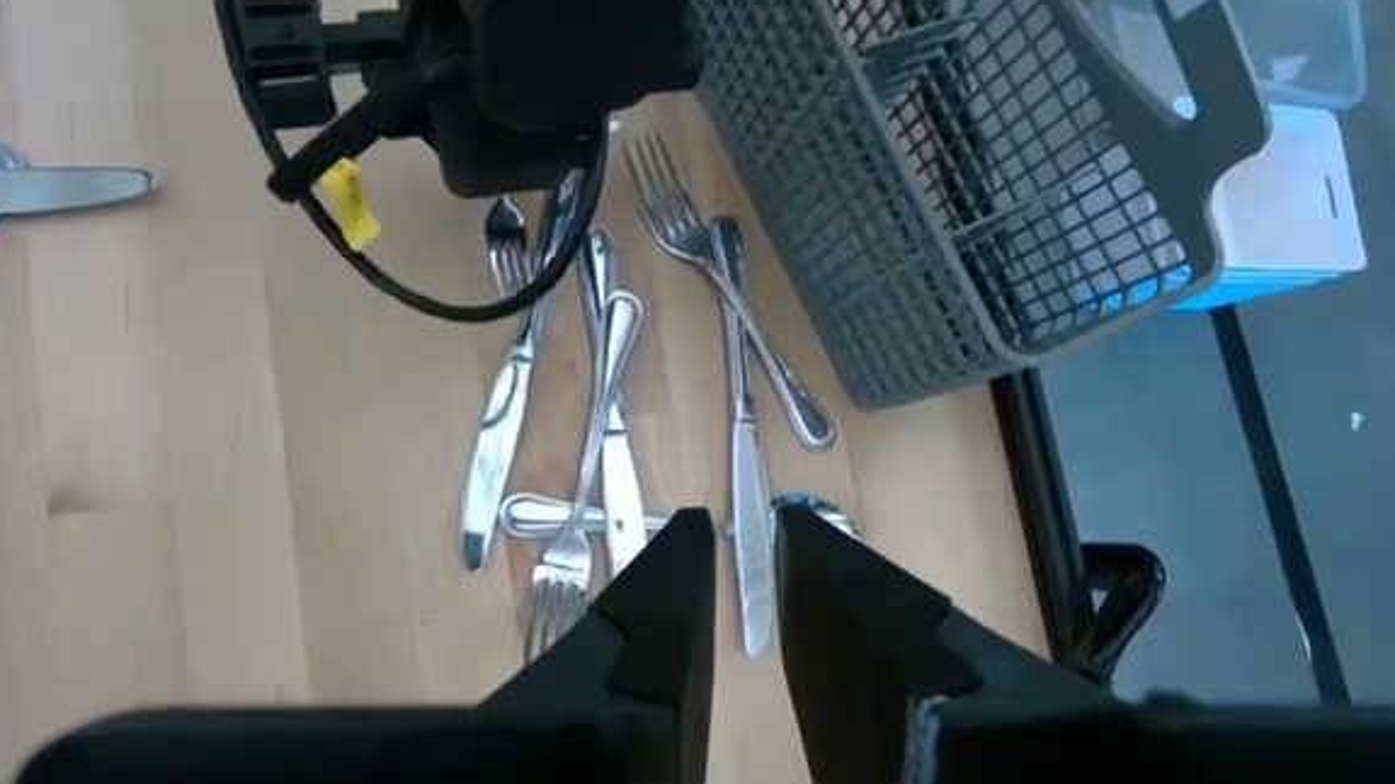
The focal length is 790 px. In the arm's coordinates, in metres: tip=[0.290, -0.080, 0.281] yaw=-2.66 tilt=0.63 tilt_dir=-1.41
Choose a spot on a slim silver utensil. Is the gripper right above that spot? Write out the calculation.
Slim silver utensil: at (561, 576)
Spot straight below the gripper: (560, 591)
Gap right in the picture ~ 0.000 m
Gap up in the picture ~ 0.007 m
Picture right, in the arm's axes = (cos(yaw), sin(yaw)) = (cos(-2.66), sin(-2.66)) = (-0.886, -0.463)
Picture up, in the arm's axes = (-sin(yaw), cos(yaw)) = (0.463, -0.886)
Move = gap right * picture right + gap up * picture up = 0.000 * (-0.886, -0.463) + 0.007 * (0.463, -0.886) = (0.003, -0.006) m
Goal = tip + move = (0.290, -0.080) + (0.003, -0.006) = (0.293, -0.086) m
Length of the move = sqrt(0.003**2 + (-0.006)**2) = 0.007 m
Lined up (within 0.02 m)? 0.007 < 0.02, so yes
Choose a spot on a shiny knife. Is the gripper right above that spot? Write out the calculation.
Shiny knife: at (750, 481)
Spot straight below the gripper: (560, 591)
Gap right in the picture ~ 0.096 m
Gap up in the picture ~ 0.056 m
Picture right, in the arm's axes = (cos(yaw), sin(yaw)) = (cos(-2.66), sin(-2.66)) = (-0.886, -0.463)
Picture up, in the arm's axes = (-sin(yaw), cos(yaw)) = (0.463, -0.886)
Move = gap right * picture right + gap up * picture up = 0.096 * (-0.886, -0.463) + 0.056 * (0.463, -0.886) = (-0.059, -0.094) m
Goal = tip + move = (0.290, -0.080) + (-0.059, -0.094) = (0.231, -0.174) m
Length of the move = sqrt((-0.059)**2 + (-0.094)**2) = 0.111 m
Lined up (within 0.02 m)? 0.111 >= 0.02, so no
